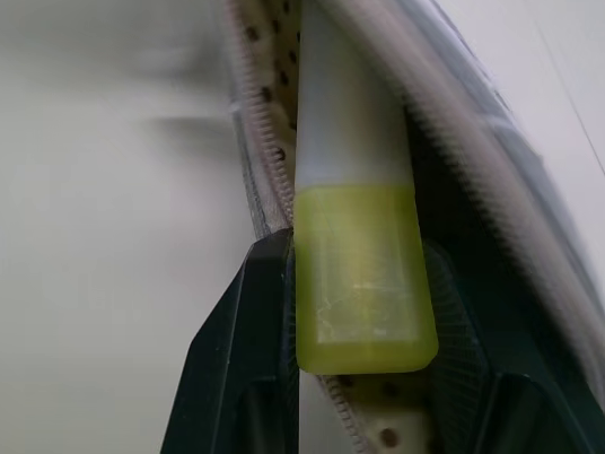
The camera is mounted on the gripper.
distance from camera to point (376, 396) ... 8.1 centimeters
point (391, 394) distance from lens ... 8.1 centimeters
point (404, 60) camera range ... 6.7 centimeters
